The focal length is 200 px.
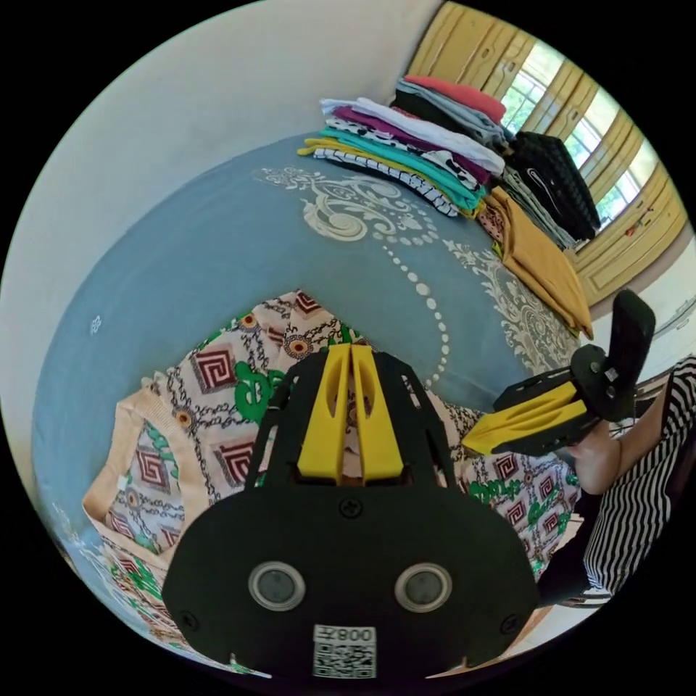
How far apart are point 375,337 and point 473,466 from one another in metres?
0.18

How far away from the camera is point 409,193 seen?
33.3cm

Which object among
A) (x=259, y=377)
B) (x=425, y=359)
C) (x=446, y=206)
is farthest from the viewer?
(x=446, y=206)

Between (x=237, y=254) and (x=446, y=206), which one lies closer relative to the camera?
(x=237, y=254)

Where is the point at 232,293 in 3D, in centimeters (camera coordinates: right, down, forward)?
(-12.3, -6.2, 18.6)

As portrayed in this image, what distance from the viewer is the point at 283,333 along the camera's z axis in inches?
7.17

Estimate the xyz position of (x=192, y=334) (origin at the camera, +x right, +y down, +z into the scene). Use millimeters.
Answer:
(-155, -18, 163)

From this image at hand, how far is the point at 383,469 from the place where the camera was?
2.42 inches

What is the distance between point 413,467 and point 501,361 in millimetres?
256

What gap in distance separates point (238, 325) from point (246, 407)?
76 mm

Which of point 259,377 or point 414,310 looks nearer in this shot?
point 259,377

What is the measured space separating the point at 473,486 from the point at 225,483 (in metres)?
0.24

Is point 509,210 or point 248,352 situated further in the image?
point 509,210

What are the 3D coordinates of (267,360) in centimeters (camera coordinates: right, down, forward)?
(-7.4, 0.7, 17.2)

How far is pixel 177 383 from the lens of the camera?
14.0 cm

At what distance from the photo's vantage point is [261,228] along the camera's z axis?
0.22 m

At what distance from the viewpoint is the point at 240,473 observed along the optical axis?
136 millimetres

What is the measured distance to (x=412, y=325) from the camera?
219 millimetres

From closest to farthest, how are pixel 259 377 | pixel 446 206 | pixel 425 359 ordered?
pixel 259 377
pixel 425 359
pixel 446 206

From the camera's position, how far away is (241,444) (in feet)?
0.47

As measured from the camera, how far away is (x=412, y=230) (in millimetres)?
282

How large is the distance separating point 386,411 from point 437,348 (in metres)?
0.16

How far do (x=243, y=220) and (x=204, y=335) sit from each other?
0.17 metres
